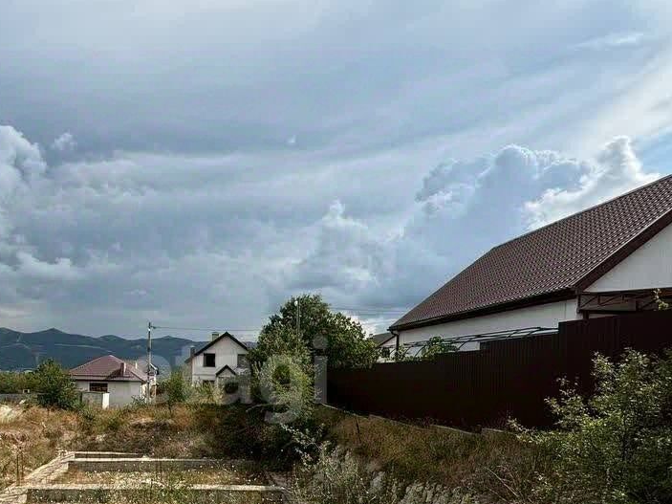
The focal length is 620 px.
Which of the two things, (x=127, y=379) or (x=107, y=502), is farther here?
(x=127, y=379)

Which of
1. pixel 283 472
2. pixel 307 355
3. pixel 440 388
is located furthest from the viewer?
pixel 307 355

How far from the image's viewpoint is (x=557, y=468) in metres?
5.69

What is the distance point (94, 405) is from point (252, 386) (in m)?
9.68

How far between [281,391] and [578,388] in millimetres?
9678

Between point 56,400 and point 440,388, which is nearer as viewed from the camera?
point 440,388

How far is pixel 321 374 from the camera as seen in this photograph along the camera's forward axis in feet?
74.2

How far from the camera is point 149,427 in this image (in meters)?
21.2

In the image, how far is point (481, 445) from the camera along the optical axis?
9688mm

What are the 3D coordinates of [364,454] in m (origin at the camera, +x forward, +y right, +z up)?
(12.83, 0.52, -4.15)

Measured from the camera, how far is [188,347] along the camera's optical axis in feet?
204

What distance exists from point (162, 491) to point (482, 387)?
5.66 metres

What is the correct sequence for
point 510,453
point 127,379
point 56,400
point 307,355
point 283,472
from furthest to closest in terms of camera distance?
1. point 127,379
2. point 56,400
3. point 307,355
4. point 283,472
5. point 510,453

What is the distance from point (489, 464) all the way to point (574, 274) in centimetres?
669

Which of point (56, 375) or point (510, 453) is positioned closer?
point (510, 453)

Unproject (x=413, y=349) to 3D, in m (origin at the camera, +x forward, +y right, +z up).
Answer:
(22.94, 2.64, -3.53)

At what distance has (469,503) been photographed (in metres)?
7.94

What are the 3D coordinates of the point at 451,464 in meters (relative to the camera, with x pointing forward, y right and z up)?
(9.73, 1.68, -3.22)

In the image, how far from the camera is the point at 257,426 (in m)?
18.0

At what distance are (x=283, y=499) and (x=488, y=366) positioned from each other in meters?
4.45

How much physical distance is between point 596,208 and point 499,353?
1019 cm

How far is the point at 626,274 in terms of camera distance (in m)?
14.3

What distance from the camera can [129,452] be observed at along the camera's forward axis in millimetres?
19610
